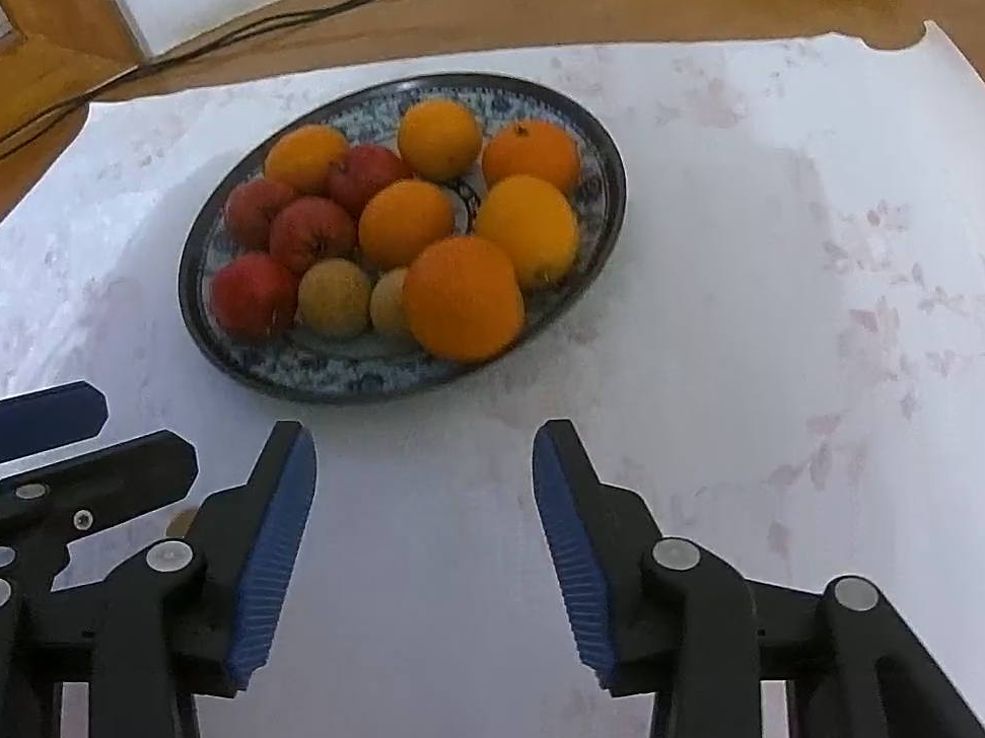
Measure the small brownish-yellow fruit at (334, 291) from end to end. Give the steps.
Actual size ≈ 2.6 cm
Edges: (334, 260), (334, 338)
Size in the image = 338 − 260 = 78 px
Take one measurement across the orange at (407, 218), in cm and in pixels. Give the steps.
Actual size ≈ 3.4 cm
Edges: (362, 251), (444, 192)
Size in the image = √((444 − 362)² + (251 − 192)²) = 101 px
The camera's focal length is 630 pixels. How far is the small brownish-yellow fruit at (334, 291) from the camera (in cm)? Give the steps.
Depth = focal length × actual size / size in the image = 630 × 2.6 / 78 = 21.0 cm
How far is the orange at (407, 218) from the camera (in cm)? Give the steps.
Depth = focal length × actual size / size in the image = 630 × 3.4 / 101 = 21.2 cm
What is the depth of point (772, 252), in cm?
19.4
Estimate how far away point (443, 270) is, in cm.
17.1
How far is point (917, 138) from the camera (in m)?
0.20
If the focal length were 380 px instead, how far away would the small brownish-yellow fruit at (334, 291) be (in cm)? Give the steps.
Depth = focal length × actual size / size in the image = 380 × 2.6 / 78 = 12.7 cm
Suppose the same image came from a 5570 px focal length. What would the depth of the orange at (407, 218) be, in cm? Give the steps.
Depth = focal length × actual size / size in the image = 5570 × 3.4 / 101 = 187.5 cm
